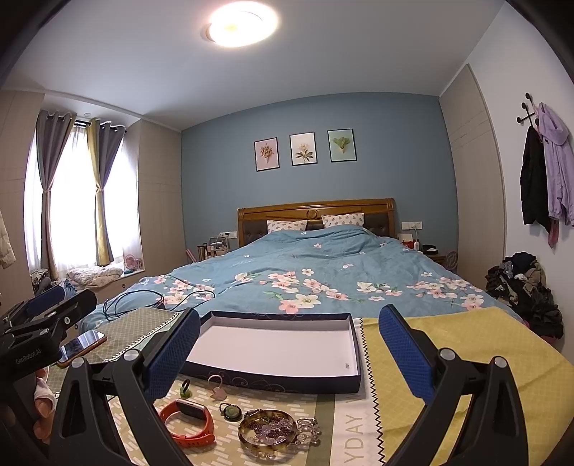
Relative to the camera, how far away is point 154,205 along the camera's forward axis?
2397 millimetres

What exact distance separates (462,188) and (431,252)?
2.794 feet

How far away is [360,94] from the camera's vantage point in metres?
2.12

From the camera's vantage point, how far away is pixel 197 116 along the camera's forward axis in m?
2.45

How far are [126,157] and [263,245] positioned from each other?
2.19m

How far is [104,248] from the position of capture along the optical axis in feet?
6.22

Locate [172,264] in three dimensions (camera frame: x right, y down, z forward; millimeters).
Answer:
(-1570, 225, 2708)

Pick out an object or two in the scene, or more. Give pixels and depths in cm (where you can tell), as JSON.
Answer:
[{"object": "box", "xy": [276, 350], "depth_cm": 35.1}, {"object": "beaded bracelets", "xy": [274, 429]}]

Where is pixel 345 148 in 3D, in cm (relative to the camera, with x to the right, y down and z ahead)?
(65.5, -113.9, 228.8)

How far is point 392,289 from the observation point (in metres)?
0.83

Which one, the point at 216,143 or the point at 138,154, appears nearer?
the point at 138,154

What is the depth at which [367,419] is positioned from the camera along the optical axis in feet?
0.59

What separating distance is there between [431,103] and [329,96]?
134.9 centimetres

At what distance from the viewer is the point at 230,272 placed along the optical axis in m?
1.21

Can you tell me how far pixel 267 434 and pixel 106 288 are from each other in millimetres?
2342

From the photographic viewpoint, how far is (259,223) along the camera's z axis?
255.2 cm

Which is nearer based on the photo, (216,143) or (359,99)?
(359,99)

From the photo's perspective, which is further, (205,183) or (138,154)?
(205,183)
